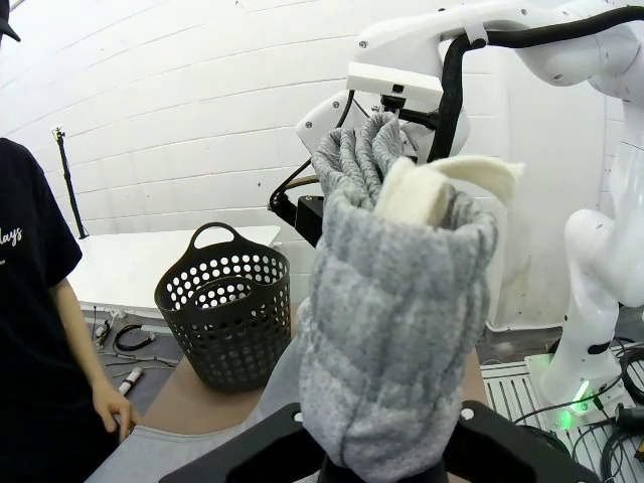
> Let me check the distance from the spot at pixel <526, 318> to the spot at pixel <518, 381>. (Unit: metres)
1.25
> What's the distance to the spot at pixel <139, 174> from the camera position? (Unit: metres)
1.80
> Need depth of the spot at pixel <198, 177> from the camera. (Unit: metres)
1.74
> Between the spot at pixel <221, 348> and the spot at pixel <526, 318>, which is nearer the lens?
spot at pixel <221, 348>
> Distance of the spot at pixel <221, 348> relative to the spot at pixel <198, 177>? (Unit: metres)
1.39
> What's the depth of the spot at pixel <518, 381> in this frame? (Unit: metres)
0.70
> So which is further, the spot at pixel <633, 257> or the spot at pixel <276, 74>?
spot at pixel <276, 74>
